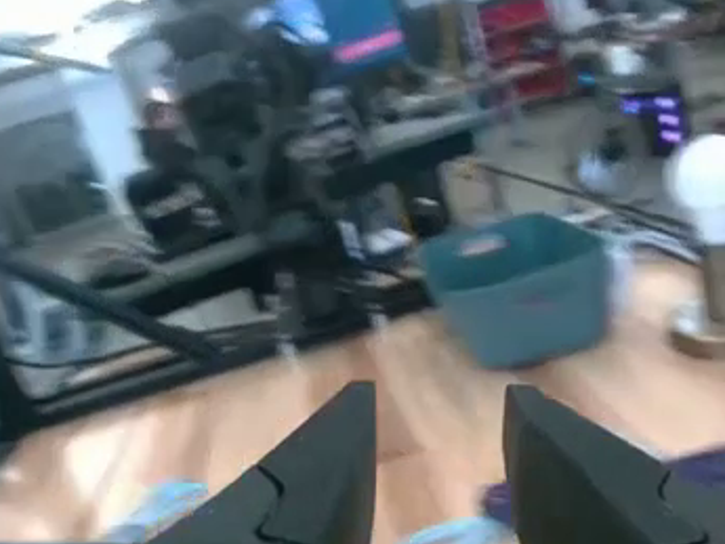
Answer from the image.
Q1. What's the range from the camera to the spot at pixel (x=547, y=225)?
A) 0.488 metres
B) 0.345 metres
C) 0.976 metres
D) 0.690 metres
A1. D)

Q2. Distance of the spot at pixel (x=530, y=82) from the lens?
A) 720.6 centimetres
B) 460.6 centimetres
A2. B)

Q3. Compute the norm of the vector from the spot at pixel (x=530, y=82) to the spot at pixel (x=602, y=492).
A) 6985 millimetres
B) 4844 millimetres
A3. B)

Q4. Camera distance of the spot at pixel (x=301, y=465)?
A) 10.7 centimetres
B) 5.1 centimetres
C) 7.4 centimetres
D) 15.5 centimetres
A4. C)

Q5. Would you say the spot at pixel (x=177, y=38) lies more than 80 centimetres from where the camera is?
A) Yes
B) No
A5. B)

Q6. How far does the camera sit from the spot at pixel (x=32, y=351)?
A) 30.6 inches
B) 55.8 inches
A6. A)

